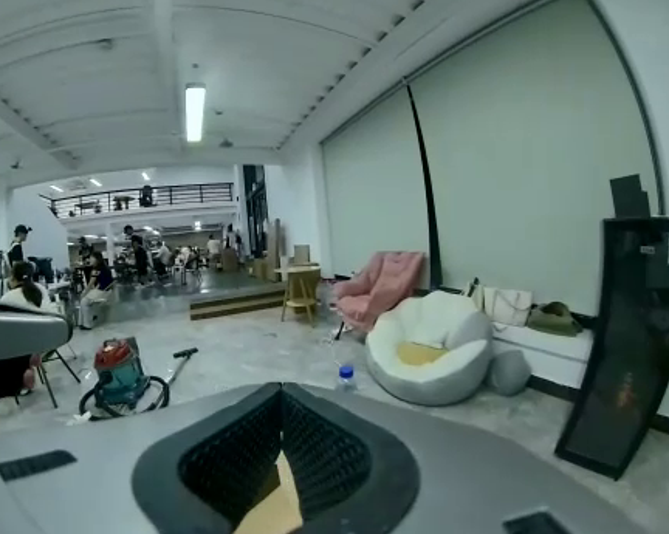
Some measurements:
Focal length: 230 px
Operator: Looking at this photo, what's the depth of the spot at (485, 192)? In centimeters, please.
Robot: ~172.1 centimeters
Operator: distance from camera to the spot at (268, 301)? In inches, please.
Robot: ~149.2 inches
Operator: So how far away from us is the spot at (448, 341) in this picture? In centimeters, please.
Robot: ~162.1 centimeters
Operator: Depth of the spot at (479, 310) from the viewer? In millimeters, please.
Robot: ~1583 millimeters
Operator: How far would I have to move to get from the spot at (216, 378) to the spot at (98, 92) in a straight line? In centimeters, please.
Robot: ~313.2 centimeters
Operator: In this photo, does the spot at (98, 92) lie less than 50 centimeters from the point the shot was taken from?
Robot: No
